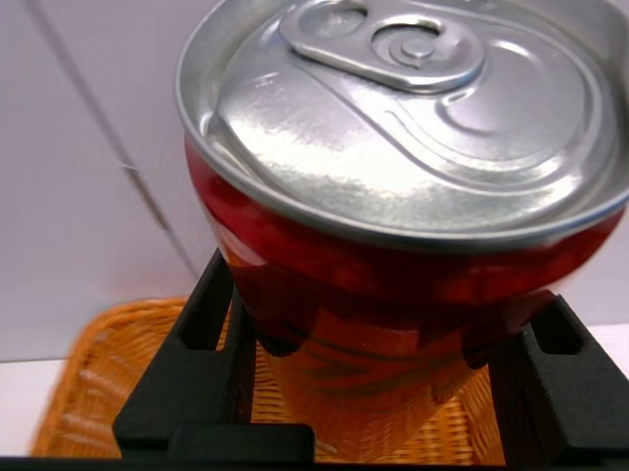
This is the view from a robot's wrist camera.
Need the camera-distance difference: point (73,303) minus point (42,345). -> Roughly -0.050 m.
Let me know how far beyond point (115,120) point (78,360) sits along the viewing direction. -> Roughly 0.080 m.
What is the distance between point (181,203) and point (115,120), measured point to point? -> Roughly 0.056 m.
